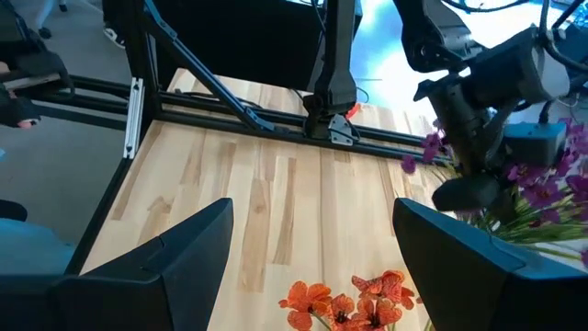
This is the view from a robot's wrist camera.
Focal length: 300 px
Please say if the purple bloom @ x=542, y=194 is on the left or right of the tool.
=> With the gripper as reference, the purple bloom @ x=542, y=194 sits to the right.
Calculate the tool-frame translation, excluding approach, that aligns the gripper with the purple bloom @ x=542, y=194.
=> The sideways and vertical offset from the gripper's axis to the purple bloom @ x=542, y=194 is 0.268 m to the right and 0.094 m down.
